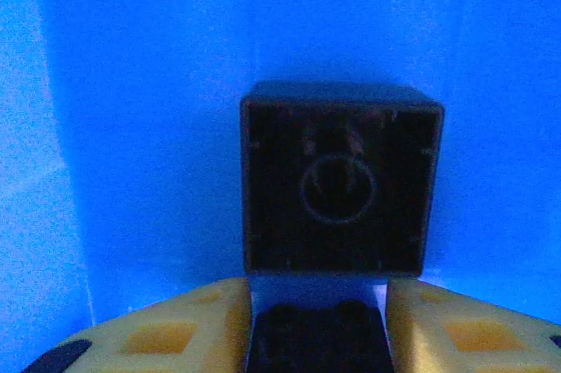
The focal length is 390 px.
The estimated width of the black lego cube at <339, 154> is 3.6 cm.
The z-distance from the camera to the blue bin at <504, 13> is 8.0 cm.
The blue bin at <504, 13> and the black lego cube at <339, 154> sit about 4.5 cm from each other.
